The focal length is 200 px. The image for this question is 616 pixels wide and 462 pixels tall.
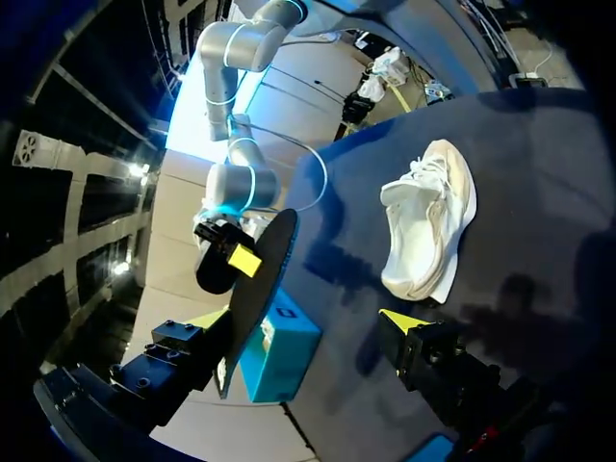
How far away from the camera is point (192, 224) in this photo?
215.3 cm

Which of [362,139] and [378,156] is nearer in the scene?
[378,156]

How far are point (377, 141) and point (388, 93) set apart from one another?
1.914 metres

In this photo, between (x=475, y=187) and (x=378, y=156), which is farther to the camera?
(x=378, y=156)

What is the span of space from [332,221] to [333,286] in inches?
8.11

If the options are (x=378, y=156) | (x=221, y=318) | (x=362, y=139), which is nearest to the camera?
(x=221, y=318)

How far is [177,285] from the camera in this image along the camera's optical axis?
236.9cm

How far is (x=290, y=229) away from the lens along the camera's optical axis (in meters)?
0.197

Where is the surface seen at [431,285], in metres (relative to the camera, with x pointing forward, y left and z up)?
(0.238, -0.175, -0.069)

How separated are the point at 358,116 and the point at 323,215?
1.977 meters

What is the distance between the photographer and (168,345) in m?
0.058

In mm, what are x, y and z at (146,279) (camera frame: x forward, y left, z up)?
(2160, 2228, -614)

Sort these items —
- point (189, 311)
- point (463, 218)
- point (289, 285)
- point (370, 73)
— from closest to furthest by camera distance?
point (463, 218)
point (289, 285)
point (370, 73)
point (189, 311)

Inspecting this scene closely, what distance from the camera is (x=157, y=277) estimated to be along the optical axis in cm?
222.0

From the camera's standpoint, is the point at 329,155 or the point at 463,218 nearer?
the point at 463,218

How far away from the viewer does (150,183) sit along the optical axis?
456.1cm

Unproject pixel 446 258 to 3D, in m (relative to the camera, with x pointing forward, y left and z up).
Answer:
(0.240, -0.201, -0.032)

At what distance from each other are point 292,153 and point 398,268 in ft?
7.177

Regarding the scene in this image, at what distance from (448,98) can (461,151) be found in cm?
82.0

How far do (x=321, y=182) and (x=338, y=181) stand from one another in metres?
0.124

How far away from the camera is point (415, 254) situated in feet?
0.930

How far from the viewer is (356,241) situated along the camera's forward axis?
50.8 cm

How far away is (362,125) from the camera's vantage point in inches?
81.73
